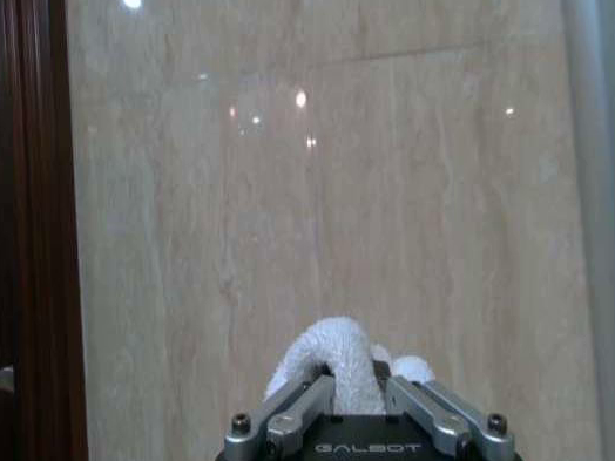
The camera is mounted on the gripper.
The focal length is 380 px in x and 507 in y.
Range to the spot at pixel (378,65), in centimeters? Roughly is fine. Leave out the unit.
38
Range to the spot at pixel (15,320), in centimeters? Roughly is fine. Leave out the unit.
40
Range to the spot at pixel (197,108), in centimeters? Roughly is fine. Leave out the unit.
40
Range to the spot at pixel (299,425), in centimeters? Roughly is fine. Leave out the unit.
13
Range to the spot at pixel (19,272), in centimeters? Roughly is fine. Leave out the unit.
40
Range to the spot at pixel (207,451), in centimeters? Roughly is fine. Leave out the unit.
38
